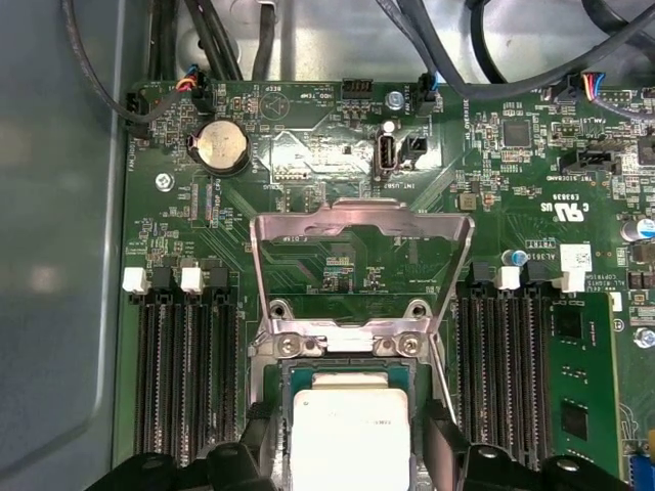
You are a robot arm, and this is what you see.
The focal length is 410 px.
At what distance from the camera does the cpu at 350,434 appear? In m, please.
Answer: 0.147 meters
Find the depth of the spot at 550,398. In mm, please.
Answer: 153 millimeters
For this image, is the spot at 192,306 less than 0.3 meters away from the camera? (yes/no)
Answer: Yes
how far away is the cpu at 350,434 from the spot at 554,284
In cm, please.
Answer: 9.4 centimeters
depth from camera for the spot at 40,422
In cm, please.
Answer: 11.8 centimeters
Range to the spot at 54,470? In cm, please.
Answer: 12.4 centimeters
